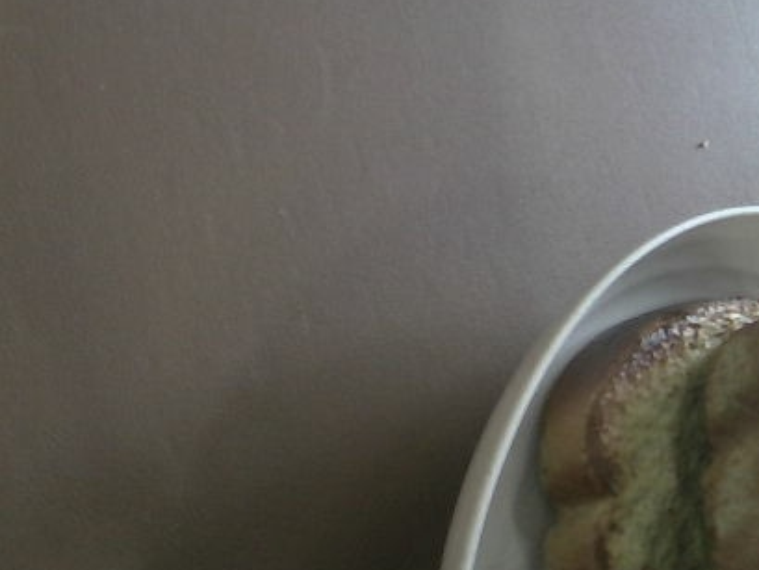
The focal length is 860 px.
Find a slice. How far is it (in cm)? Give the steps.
Position in the image: (624, 431)
Endpoints: (543, 452), (700, 495)
Span in the image = √((700 − 543)² + (495 − 452)²) = 163 px
Actual span ≈ 3.0 cm
Depth = focal length × actual span / span in the image = 860 × 3.0 / 163 = 15.8 cm
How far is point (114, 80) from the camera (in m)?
0.185
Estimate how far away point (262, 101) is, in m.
0.199
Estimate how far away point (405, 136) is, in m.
0.212
